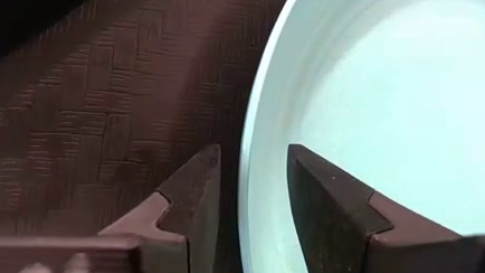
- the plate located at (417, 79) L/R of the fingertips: right
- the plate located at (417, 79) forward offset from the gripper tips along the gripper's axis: 0.059 m
